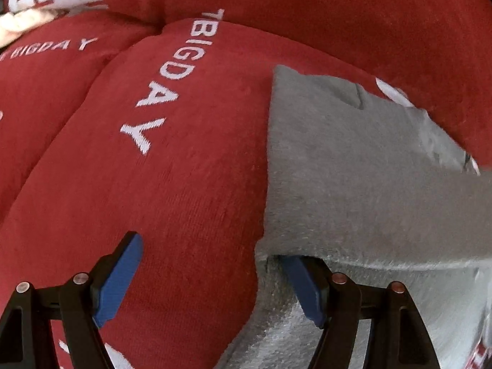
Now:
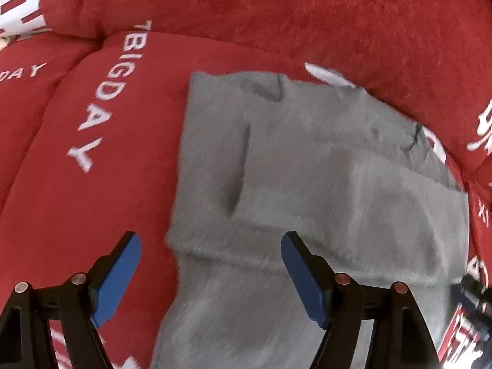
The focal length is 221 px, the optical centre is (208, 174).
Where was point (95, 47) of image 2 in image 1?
[153, 31]
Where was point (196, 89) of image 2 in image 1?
[281, 81]
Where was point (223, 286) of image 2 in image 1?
hidden
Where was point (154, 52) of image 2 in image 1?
[226, 42]
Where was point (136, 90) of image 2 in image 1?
[207, 74]
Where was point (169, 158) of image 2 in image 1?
[249, 151]
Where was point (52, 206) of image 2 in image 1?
[88, 190]
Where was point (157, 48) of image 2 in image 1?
[230, 38]
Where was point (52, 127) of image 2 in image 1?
[99, 102]
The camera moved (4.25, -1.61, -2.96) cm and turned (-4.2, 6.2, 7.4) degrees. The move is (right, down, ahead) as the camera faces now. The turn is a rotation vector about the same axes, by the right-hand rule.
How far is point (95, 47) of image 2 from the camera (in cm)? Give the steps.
Match in image 1: (153, 31)
Lens distortion: too large to triangulate
Depth by eye ≈ 27.9 cm
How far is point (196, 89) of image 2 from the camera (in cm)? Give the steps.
Match in image 1: (281, 81)
Lens distortion: too large to triangulate
Depth by eye ≈ 19.2 cm
